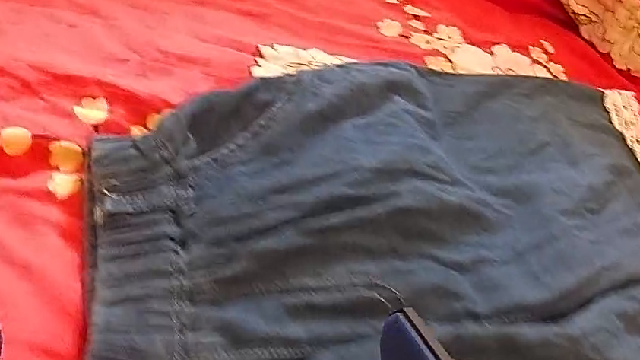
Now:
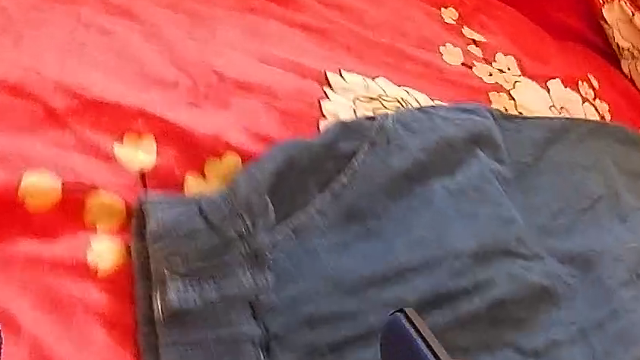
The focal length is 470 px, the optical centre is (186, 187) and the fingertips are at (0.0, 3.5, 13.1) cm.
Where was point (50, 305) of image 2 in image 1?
[18, 221]
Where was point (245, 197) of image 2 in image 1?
[168, 131]
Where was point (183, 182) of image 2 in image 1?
[129, 131]
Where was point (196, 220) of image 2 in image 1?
[130, 149]
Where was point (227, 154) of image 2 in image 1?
[166, 109]
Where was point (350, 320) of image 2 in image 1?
[255, 219]
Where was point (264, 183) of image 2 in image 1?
[185, 122]
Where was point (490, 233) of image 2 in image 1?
[396, 155]
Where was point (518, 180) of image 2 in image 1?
[448, 125]
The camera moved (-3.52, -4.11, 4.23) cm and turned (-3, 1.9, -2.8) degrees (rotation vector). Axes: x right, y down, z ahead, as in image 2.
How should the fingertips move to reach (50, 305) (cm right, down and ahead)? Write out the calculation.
Same point in image 1: (18, 221)
Lens distortion: small
Corrected for the turn = (18, 221) rotated by (3, -1.9, 2.8) degrees = (0, 188)
Parallax in y = 188 - 305 = -117 px
Pixels from centre = 188 - 187 = 1 px
Depth = (focal length * move down - pixels from centre * move ahead) / parallax = (470 * (-4.11) - 1 * 4.23) / (-117) = (-1931.7 - 4.23) / (-117) = -1935.93 / (-117) = 16.5 cm
Right of the camera ~ -5.0 cm
Down from the camera ~ 4.4 cm
From the fingertips = (right, down, depth) - fingertips = (-5.0, 4.4, 16.5) - (0.0, 3.5, 13.1) = (-5.0, 0.9, 3.4) cm
Is that point where the fingertips would close? no
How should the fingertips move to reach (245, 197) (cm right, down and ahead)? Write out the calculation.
Same point in image 1: (168, 131)
Lens distortion: small
Corrected for the turn = (168, 131) rotated by (3, -1.9, 2.8) degrees = (156, 105)
Parallax in y = 105 - 197 = -92 px
Pixels from centre = 105 - 187 = -82 px
Depth = (focal length * move down - pixels from centre * move ahead) / parallax = (470 * (-4.11) - (-82) * 4.23) / (-92) = (-1931.7 - (-346.86)) / (-92) = -1584.84 / (-92) = 17.2 cm
Right of the camera = (x - centre x) * depth / focal length = (245 - 186) * 17.2 / 470 = 2.2 cm
Down from the camera = (y - centre y) * depth / focal length = (197 - 187) * 17.2 / 470 = 0.4 cm
From the fingertips = (right, down, depth) - fingertips = (2.2, 0.4, 17.2) - (0.0, 3.5, 13.1) = (2.2, -3.1, 4.1) cm
Is that point where the fingertips would close? no
